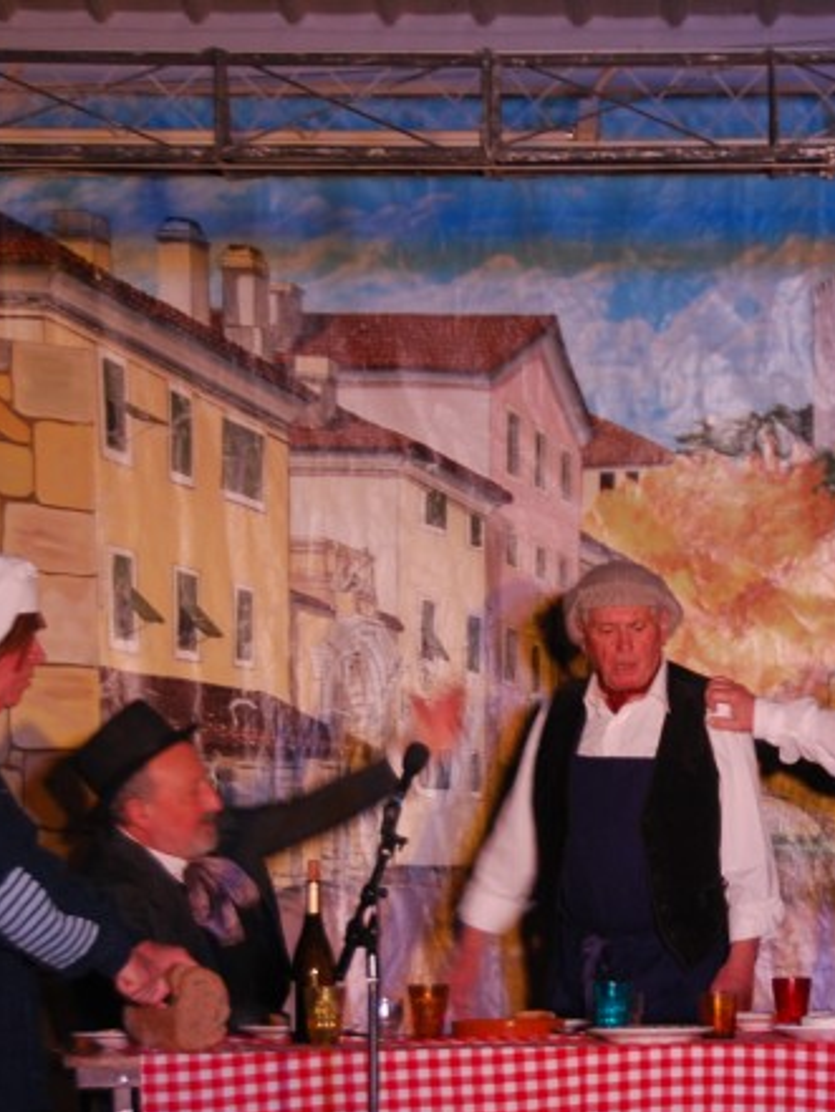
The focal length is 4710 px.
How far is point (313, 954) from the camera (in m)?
8.558
